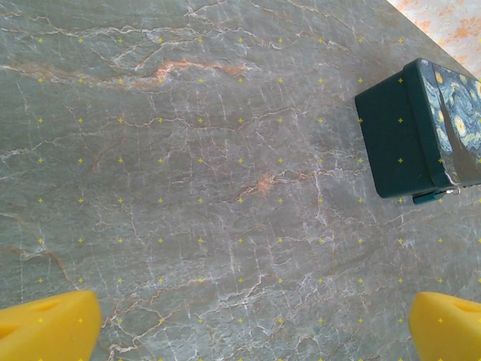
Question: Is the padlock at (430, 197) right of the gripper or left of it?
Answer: right

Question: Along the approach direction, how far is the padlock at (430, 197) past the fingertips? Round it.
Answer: 26 cm

